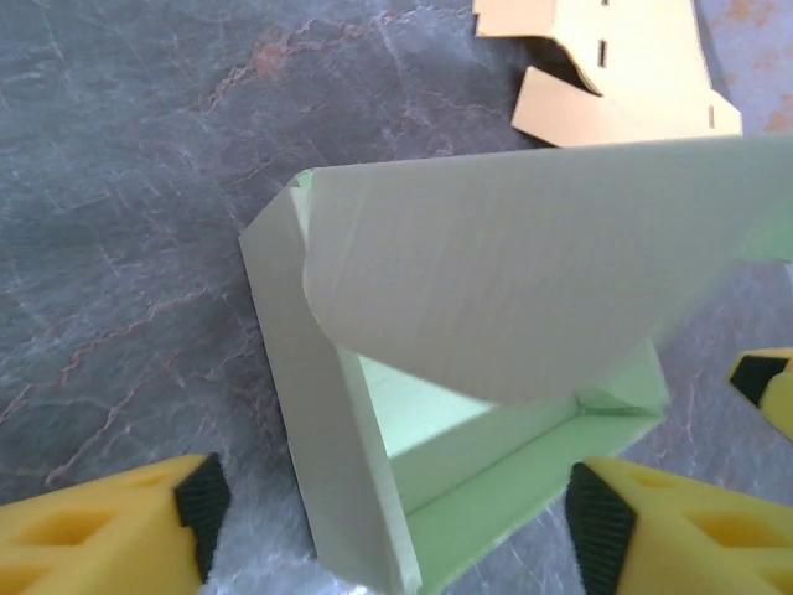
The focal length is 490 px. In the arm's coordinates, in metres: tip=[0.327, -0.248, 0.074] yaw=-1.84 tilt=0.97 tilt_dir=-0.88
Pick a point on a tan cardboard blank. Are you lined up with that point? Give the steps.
Tan cardboard blank: pixel (554, 112)
Going straight down, the gripper lands at: (264, 469)
Error right in the image ≈ 0.139 m
Error up in the image ≈ 0.173 m
Image right, in the arm's axes = (cos(yaw), sin(yaw)) = (cos(-1.84), sin(-1.84)) = (-0.266, -0.964)
Image up, in the arm's axes = (-sin(yaw), cos(yaw)) = (0.964, -0.266)
Move = error right × image right + error up × image up = 0.139 × (-0.266, -0.964) + 0.173 × (0.964, -0.266) = (0.130, -0.180) m
New position = tip + move = (0.327, -0.248) + (0.130, -0.180) = (0.457, -0.428) m
Distance to move = √(0.130² + (-0.180)²) = 0.222 m
Lined up (within 0.02 m)? 0.222 ≥ 0.02, so no
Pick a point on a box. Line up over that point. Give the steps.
Box: pixel (464, 310)
Going straight down, the gripper lands at: (264, 469)
Error right in the image ≈ -0.010 m, ignoring height (the point only appears right of the landing spot because of the viewpoint)
Error up in the image ≈ 0.025 m
Image right, in the arm's axes = (cos(yaw), sin(yaw)) = (cos(-1.84), sin(-1.84)) = (-0.266, -0.964)
Image up, in the arm's axes = (-sin(yaw), cos(yaw)) = (0.964, -0.266)
Move = error right × image right + error up × image up = -0.010 × (-0.266, -0.964) + 0.025 × (0.964, -0.266) = (0.027, 0.003) m
New position = tip + move = (0.327, -0.248) + (0.027, 0.003) = (0.354, -0.245) m
Distance to move = √(0.027² + 0.003²) = 0.027 m
Lined up before the move (within 0.02 m)? 0.027 ≥ 0.02, so no
